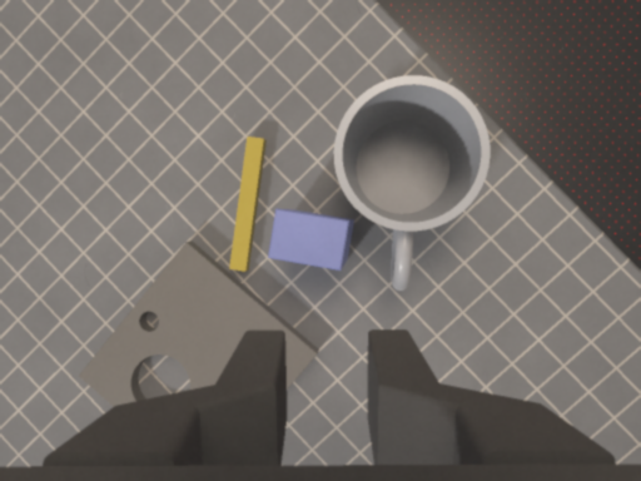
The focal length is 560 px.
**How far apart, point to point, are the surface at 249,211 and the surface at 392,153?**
Approx. 4.3 inches.

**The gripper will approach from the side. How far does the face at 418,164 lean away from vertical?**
Approx. 90 deg.

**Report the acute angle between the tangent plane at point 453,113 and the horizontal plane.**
Approx. 87 deg.

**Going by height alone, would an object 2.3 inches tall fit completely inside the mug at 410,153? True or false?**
True.

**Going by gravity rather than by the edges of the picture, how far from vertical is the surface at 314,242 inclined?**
Approx. 90 deg.

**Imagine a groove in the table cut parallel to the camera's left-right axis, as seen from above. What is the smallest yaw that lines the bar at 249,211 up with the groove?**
Approx. 82 deg.

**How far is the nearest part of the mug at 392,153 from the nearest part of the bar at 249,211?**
Approx. 2.5 inches.

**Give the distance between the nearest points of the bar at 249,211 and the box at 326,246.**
Approx. 1.1 inches.

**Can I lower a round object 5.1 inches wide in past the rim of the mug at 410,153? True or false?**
False.

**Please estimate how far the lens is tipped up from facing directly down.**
Approx. 6 deg.

